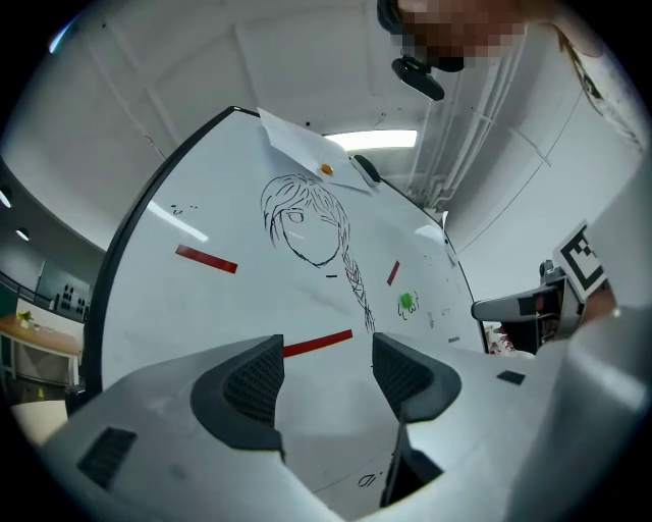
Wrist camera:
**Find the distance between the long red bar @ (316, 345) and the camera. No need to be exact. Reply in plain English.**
The distance between the lens and the long red bar @ (316, 345) is 15 centimeters.

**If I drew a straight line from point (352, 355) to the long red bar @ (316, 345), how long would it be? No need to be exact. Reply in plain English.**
The straight-line distance between point (352, 355) and the long red bar @ (316, 345) is 5 centimeters.

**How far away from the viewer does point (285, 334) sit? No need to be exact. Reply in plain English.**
The depth of point (285, 334) is 14 centimeters.

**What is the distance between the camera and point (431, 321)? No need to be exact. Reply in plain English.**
The estimated depth of point (431, 321) from the camera is 30 centimeters.

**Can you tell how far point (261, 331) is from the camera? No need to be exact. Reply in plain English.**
Point (261, 331) has a depth from the camera of 13 centimeters.

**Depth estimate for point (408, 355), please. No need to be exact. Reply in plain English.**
Point (408, 355) lies at roughly 6 centimeters from the camera.

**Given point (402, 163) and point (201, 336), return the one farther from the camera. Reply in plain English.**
Between point (402, 163) and point (201, 336), the one lying at greater depth is point (402, 163).

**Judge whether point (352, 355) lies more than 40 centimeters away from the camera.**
No

